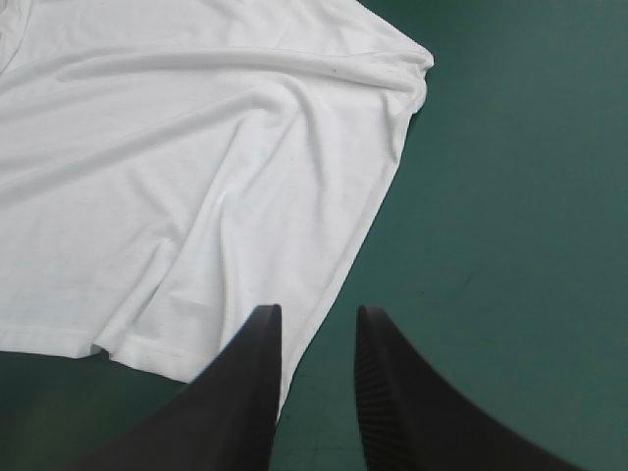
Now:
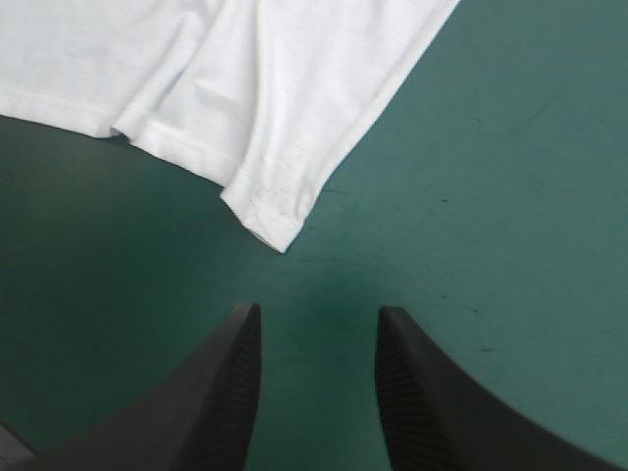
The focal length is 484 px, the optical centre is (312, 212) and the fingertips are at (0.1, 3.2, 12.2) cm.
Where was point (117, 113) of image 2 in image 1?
[97, 332]
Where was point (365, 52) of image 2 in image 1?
[315, 250]
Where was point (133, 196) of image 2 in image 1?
[112, 410]
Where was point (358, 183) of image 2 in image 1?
[326, 365]
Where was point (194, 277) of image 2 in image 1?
out of view
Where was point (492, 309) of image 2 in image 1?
out of view
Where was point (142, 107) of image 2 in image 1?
[122, 322]
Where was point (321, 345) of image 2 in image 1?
out of view
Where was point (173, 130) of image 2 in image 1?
[149, 341]
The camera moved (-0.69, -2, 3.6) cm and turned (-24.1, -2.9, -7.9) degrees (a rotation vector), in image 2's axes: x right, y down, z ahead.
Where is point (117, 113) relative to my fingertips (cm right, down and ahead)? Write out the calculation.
Same point in image 1: (97, 332)
Lens distortion: small, but the parallax is too slight for a reliable depth
Depth by eye: about 32.0 cm
Right of the camera = (x - centre x) * depth / focal length = (117 - 312) * 32.0 / 484 = -12.9 cm
Down from the camera = (y - centre y) * depth / focal length = (113 - 212) * 32.0 / 484 = -6.5 cm
From the fingertips = (right, down, depth) - fingertips = (-12.9, -6.5, 32.0) - (0.1, 3.2, 12.2) = (-13.0, -9.7, 19.8) cm
Is that point where the fingertips would close? no
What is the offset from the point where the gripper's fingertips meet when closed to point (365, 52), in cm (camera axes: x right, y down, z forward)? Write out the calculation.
Same point in image 1: (315, 250)
Lens distortion: small
With the camera's turn undone = (315, 250) rotated by (24.1, 2.9, 7.9) degrees = (350, 42)
Shift in x = 350 - 365 = -15 px
Pixels from centre = 350 - 312 = 38 px
Depth = (focal length * move right - pixels from centre * move ahead) / shift = (484 * (-0.69) - 38 * 3.6) / (-15) = (-333.96 - 136.8) / (-15) = -470.76 / (-15) = 31.4 cm
Right of the camera = (x - centre x) * depth / focal length = (365 - 312) * 31.4 / 484 = 3.4 cm
Down from the camera = (y - centre y) * depth / focal length = (52 - 212) * 31.4 / 484 = -10.4 cm
From the fingertips = (right, down, depth) - fingertips = (3.4, -10.4, 31.4) - (0.1, 3.2, 12.2) = (3.3, -13.6, 19.2) cm
Is that point where the fingertips would close? no
